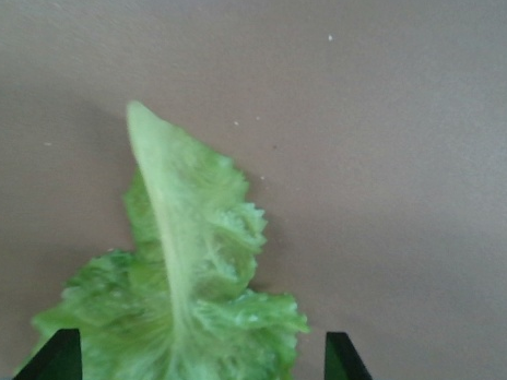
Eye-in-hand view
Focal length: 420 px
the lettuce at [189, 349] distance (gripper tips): 1 cm
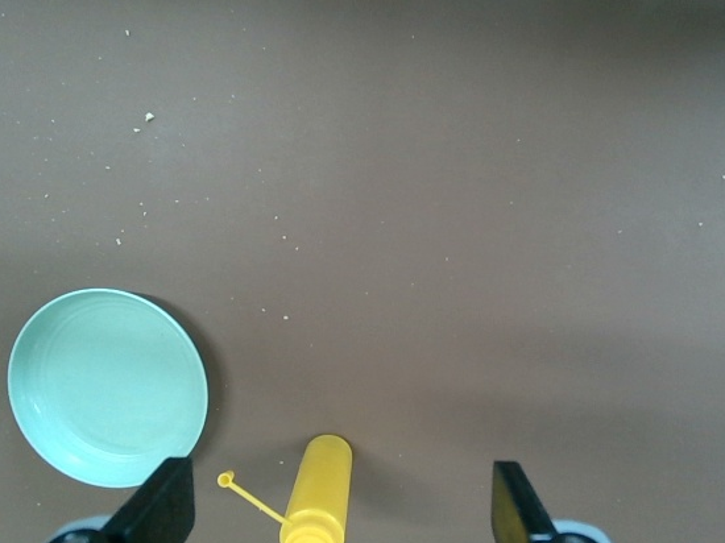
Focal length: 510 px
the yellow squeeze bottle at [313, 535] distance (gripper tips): 23 cm
